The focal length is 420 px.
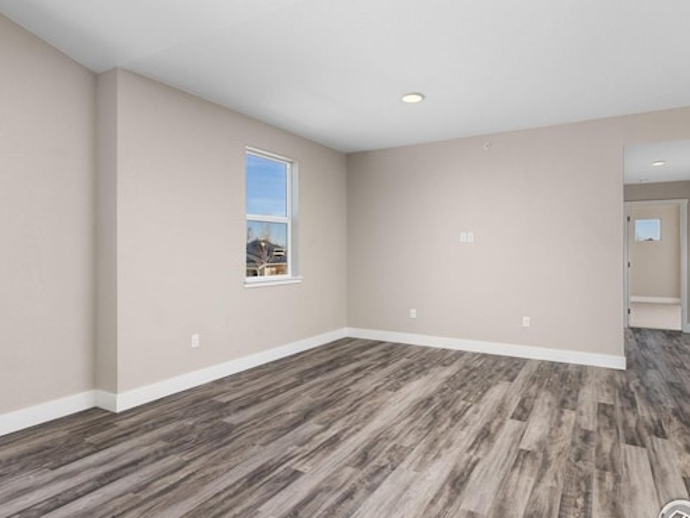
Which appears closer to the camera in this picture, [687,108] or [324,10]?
[324,10]

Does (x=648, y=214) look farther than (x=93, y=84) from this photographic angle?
Yes

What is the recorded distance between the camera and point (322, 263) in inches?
215

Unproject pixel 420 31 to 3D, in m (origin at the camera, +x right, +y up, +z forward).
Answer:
(0.49, 1.45, 2.67)

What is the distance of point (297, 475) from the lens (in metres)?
2.22

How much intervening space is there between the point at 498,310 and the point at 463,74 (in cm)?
268

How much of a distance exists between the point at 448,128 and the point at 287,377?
125 inches

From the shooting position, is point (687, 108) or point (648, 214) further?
point (648, 214)

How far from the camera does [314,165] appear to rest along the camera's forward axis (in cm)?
532

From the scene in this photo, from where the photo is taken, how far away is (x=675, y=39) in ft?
8.47

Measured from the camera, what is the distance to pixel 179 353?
371 centimetres

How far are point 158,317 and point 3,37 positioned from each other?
212cm

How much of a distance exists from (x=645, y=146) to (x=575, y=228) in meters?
1.05

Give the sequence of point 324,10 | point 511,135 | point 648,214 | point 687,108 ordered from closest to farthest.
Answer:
point 324,10 < point 687,108 < point 511,135 < point 648,214

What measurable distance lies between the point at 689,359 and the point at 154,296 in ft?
18.1

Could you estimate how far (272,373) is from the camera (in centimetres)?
417

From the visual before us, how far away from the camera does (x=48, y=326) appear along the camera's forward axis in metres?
3.14

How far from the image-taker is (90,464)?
245 centimetres

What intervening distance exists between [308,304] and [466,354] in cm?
201

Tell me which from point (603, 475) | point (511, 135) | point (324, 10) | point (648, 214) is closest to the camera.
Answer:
point (603, 475)

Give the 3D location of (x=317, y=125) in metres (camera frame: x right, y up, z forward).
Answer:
(-0.29, 1.46, 4.65)

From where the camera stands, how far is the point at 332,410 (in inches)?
123

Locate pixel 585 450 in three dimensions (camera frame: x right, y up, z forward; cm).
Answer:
(146, -115, 235)
